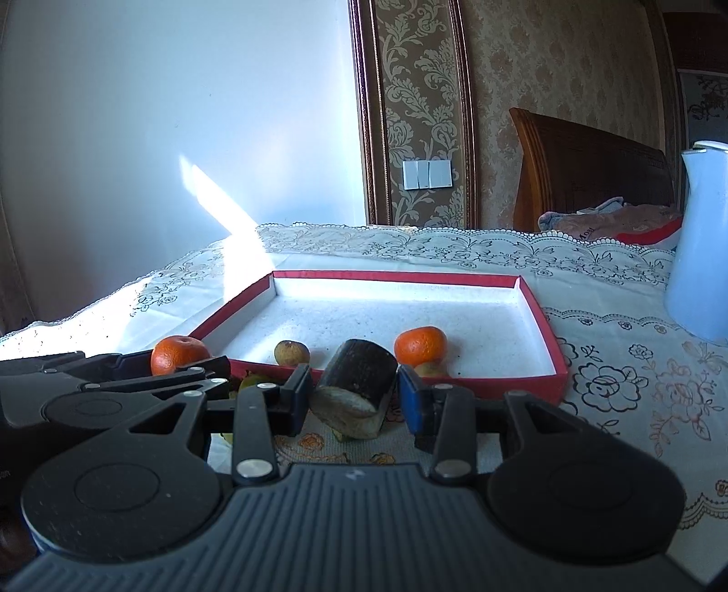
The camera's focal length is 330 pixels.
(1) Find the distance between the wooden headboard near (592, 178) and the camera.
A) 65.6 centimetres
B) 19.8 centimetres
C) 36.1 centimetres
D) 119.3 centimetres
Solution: D)
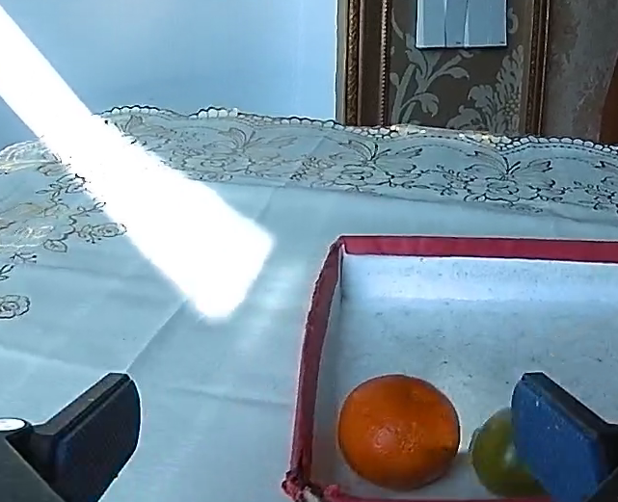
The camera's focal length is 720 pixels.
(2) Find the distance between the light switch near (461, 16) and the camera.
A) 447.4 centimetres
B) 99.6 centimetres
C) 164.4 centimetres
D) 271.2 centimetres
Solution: B)
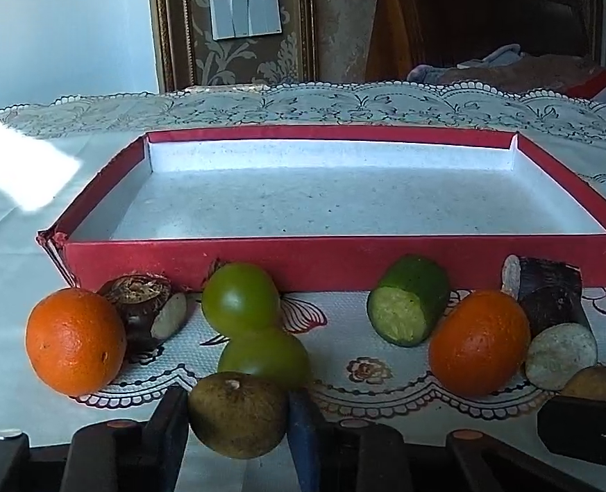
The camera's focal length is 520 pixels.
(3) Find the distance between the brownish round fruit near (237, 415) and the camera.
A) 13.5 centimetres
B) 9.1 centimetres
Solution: A)
